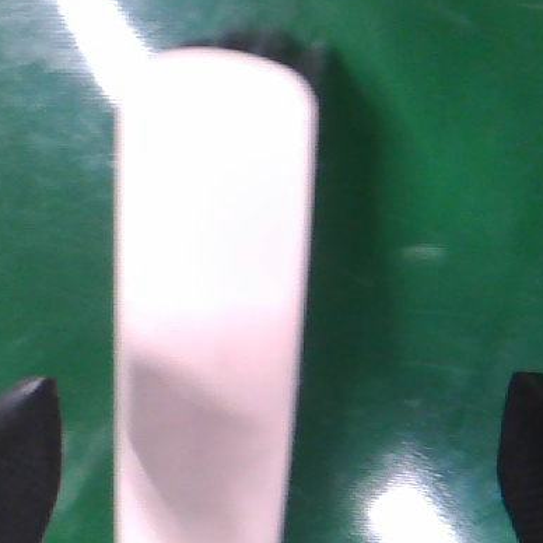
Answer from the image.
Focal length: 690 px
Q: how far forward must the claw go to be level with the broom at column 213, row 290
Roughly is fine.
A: approximately 3cm
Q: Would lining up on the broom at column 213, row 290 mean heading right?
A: nope
